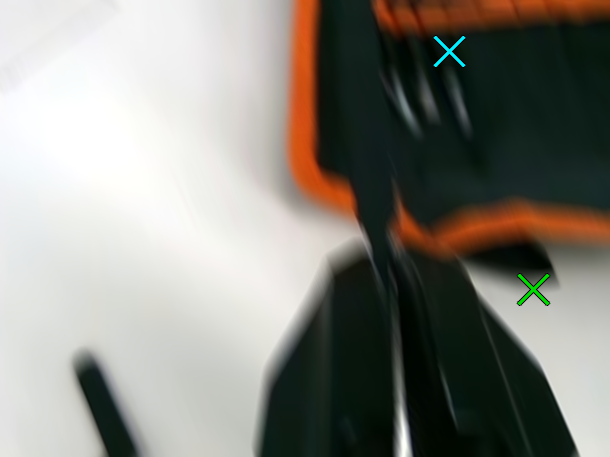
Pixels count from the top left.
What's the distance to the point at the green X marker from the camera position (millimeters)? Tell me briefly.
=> I'd say 182 mm.
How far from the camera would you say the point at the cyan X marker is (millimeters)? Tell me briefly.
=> Maybe 229 mm.
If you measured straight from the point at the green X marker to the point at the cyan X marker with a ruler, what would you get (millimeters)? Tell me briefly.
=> Close to 114 mm.
